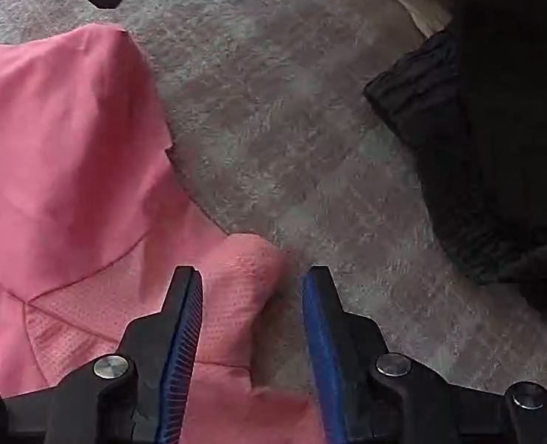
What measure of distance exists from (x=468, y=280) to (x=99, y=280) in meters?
0.142

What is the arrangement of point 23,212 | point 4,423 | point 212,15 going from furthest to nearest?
1. point 212,15
2. point 23,212
3. point 4,423

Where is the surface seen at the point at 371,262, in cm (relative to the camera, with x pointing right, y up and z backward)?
(3.7, -1.6, -17.0)

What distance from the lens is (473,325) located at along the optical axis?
0.169m

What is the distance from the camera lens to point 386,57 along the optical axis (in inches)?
7.82

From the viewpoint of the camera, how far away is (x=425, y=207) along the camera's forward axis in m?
0.179

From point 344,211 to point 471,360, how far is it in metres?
0.081

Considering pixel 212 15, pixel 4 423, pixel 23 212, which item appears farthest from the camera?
pixel 212 15

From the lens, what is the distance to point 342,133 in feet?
0.599

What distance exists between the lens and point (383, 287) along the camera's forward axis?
0.168m

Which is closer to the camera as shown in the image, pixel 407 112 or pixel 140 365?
pixel 140 365

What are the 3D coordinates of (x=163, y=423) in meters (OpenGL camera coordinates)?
(-0.018, -0.035, -0.071)

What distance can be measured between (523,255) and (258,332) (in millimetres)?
105

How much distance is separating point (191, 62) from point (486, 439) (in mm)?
177

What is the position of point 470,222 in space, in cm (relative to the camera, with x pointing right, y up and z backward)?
(7.8, -0.2, -16.9)

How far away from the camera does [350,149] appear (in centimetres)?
18.1

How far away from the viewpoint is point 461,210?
17.0 cm

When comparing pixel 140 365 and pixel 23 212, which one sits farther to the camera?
pixel 23 212

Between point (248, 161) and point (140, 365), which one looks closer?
point (140, 365)

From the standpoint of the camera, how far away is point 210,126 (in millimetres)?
178

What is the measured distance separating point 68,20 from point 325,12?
126 mm

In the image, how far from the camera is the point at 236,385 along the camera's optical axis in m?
0.146
